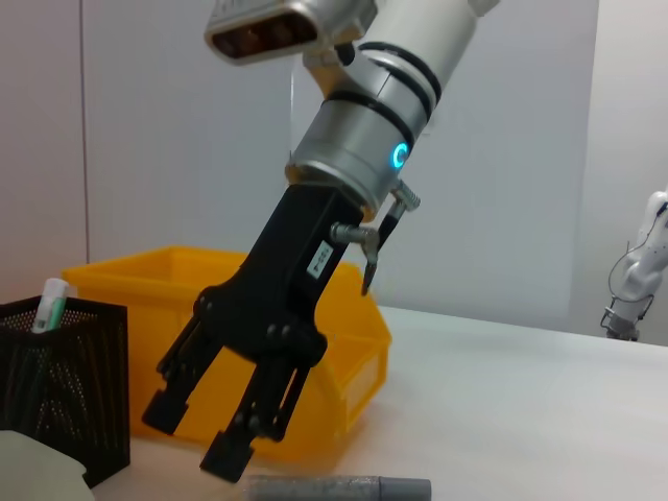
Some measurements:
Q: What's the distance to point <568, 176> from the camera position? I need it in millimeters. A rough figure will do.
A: around 813 mm
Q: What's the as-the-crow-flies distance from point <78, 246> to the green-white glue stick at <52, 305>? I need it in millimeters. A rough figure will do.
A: around 161 mm
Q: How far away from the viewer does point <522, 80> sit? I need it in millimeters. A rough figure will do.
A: around 813 mm
